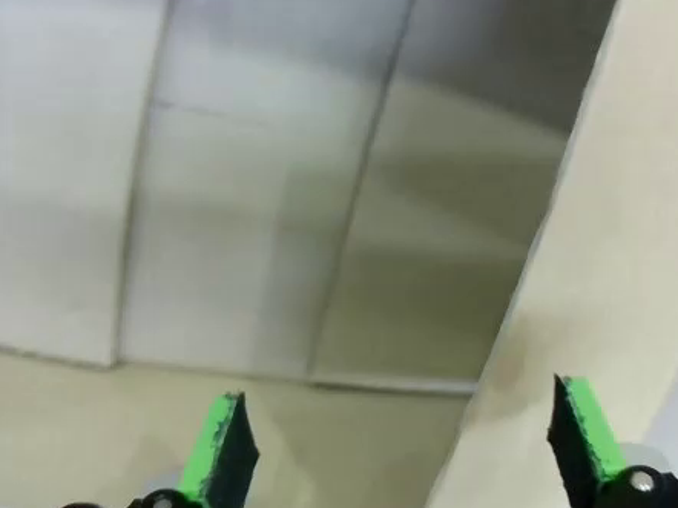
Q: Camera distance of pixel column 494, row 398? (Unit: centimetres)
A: approx. 14.6 centimetres
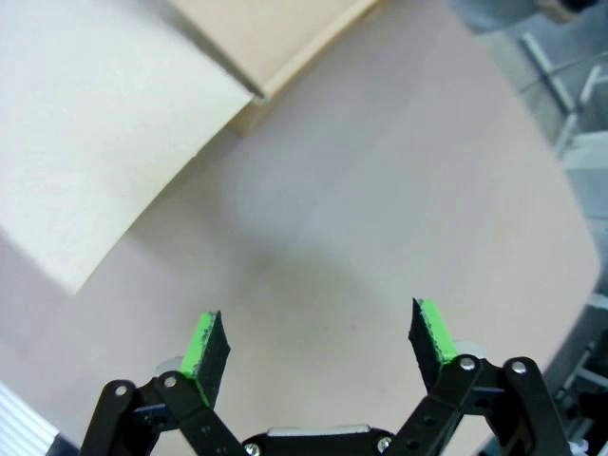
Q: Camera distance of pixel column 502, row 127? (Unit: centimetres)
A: approx. 31.7 centimetres
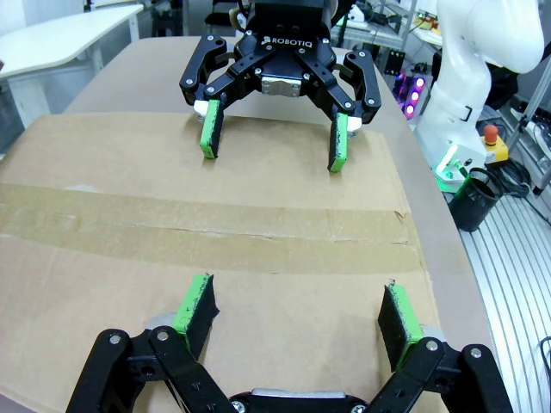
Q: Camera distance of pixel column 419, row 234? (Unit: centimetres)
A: approx. 33.0 centimetres
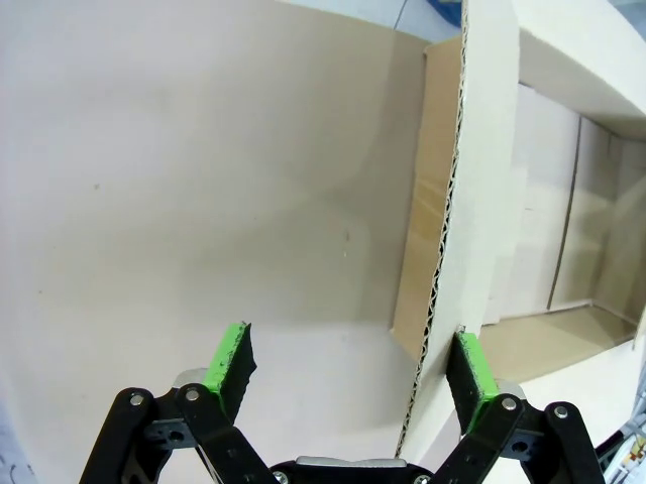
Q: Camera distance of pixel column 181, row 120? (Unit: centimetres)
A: approx. 22.9 centimetres
